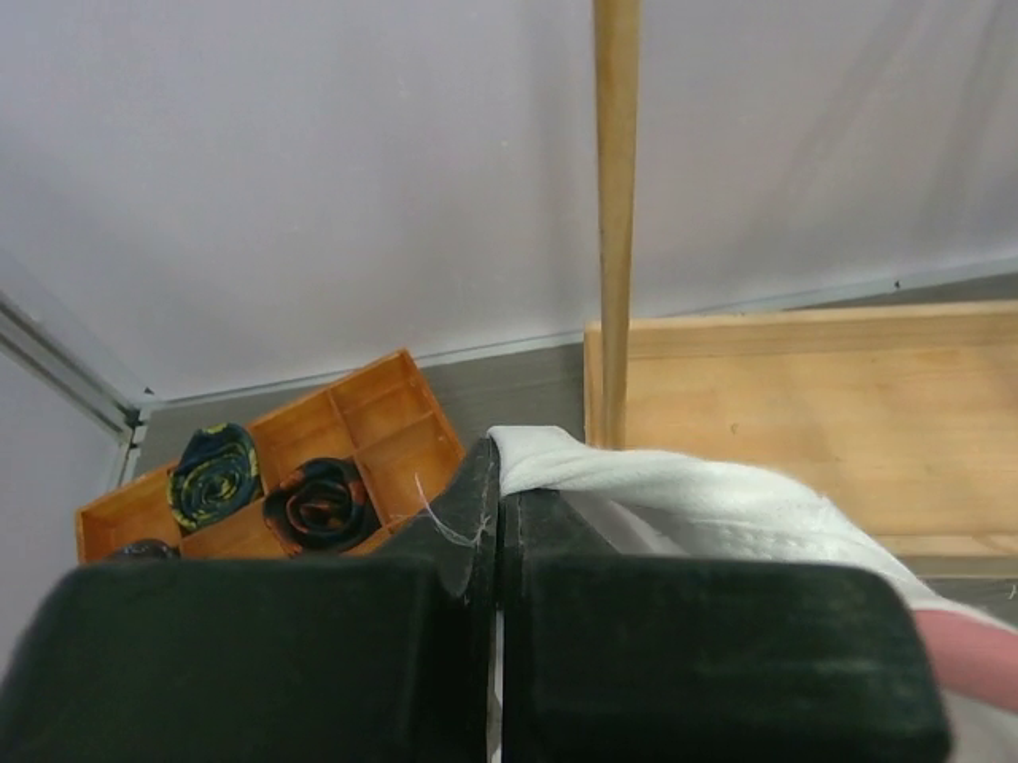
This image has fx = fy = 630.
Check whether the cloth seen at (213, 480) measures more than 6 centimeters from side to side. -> Yes.
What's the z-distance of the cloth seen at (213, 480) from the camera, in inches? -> Somewhere near 22.5 inches.
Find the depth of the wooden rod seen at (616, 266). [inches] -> 13.1 inches from the camera.
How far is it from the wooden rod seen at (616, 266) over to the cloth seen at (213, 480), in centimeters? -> Just about 43.5 centimeters.
